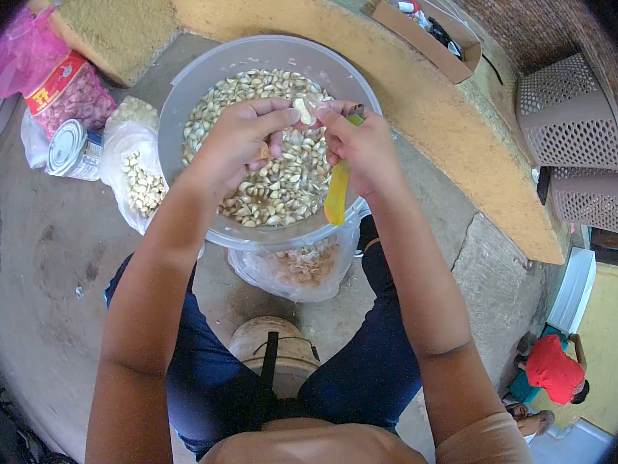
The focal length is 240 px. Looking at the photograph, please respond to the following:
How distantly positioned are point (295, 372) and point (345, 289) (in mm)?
414

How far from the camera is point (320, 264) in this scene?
0.606m

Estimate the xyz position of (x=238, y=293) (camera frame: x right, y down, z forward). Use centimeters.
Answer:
(-22.5, 19.6, 72.1)

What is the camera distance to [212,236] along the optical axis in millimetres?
493

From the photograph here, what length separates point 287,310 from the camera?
2.494 feet

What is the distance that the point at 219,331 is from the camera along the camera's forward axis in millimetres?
705

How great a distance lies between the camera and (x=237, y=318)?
720 mm

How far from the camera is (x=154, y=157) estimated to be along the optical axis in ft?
1.726

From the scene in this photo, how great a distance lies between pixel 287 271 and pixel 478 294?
990mm

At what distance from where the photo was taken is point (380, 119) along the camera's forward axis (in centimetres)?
20.8

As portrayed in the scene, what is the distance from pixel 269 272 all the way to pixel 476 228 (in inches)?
38.45

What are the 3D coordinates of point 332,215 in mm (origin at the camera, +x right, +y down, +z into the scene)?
(29, -20, 294)

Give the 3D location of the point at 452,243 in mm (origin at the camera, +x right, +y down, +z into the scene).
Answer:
(629, 46, 907)

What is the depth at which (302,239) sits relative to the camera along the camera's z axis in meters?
0.537

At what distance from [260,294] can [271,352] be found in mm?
309

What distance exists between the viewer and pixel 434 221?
876 millimetres
